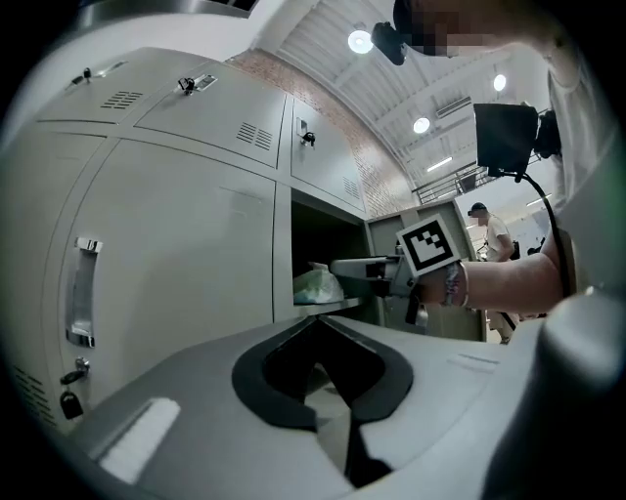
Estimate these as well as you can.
Who is nearer to the camera, the spot at (247, 228) or the spot at (405, 145)? Use a full sentence.
Between the spot at (247, 228) and the spot at (405, 145), the one more in the foreground is the spot at (247, 228).
How far is the spot at (247, 228) to the spot at (405, 145)? A rough figure will do. Use a full sentence.
The vector from the spot at (247, 228) to the spot at (405, 145) has a length of 5644 mm.
distance camera the spot at (347, 285)
A rough figure will do. Use a full sentence.
The camera sees the spot at (347, 285) at a depth of 433 mm.
Estimate how far from the lens the spot at (267, 307) is. A rough figure will do. Use a full sentence.
Looking through the camera, the spot at (267, 307) is about 171 mm away.
What distance is the spot at (383, 180) from the camera at? A rough figure will do. Use a full sentence.
The distance between the lens and the spot at (383, 180) is 2250 mm.
Let me know how far beyond the spot at (185, 173) the spot at (382, 195) sits along the viewing direction. A rough figure will do. Use a full sentence.
Measured from the camera, the spot at (382, 195) sits behind the spot at (185, 173) by 1831 mm.
